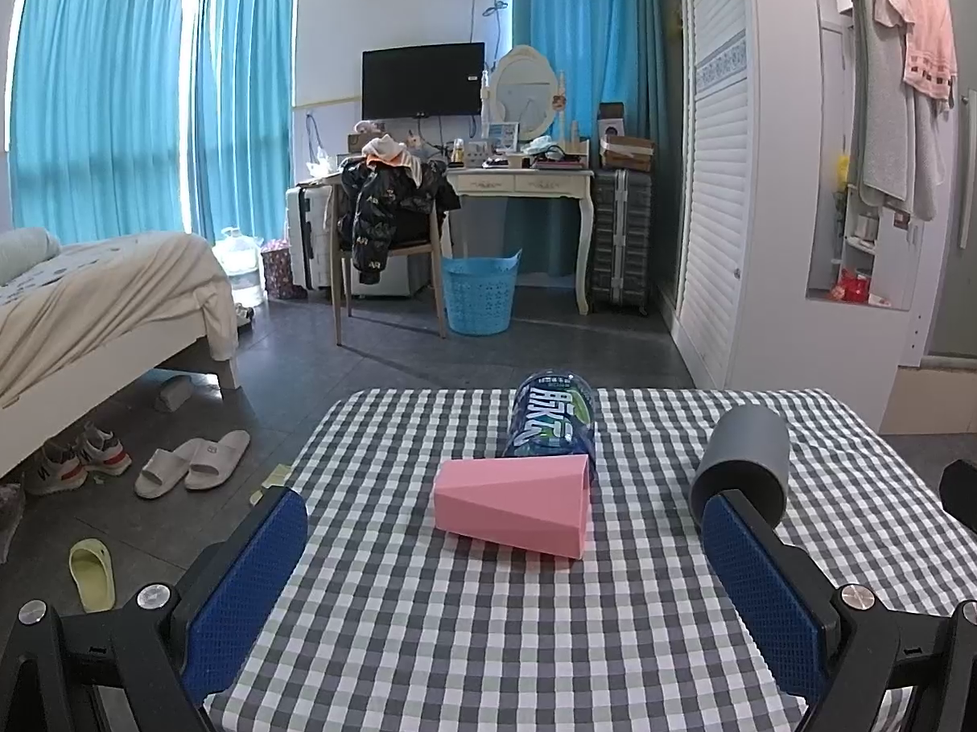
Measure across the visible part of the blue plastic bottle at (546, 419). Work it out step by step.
Real span: about 6.6 cm
Opposite edges: (510, 412), (594, 429)
Apparent span = sqrt((594 - 510)^2 + (429 - 412)^2) = 86 px
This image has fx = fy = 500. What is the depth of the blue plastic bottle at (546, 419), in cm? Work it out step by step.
Distance = focal length * real span / apparent span = 500 * 6.6 / 86 = 38.4 cm
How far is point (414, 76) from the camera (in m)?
2.468
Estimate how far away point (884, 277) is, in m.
1.134
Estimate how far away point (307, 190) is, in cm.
246.9
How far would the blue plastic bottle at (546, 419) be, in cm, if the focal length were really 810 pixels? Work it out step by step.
Distance = focal length * real span / apparent span = 810 * 6.6 / 86 = 62.2 cm
